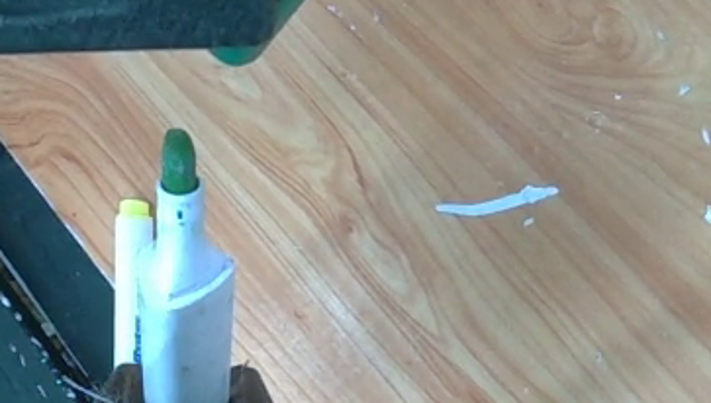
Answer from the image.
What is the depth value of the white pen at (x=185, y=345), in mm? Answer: 105 millimetres
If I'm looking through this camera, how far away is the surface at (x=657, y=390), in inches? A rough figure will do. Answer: 9 inches
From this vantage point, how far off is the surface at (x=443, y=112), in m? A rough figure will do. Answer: 0.26 metres
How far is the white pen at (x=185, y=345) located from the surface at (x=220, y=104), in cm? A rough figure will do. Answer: 19 centimetres
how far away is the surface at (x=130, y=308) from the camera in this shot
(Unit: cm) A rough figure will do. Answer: 27 centimetres
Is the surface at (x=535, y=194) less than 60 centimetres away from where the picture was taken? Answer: Yes
